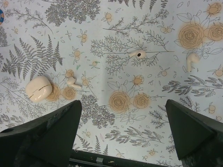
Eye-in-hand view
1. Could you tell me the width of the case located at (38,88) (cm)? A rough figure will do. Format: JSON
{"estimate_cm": 5}
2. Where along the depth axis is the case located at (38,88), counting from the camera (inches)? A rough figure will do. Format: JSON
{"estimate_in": 12}
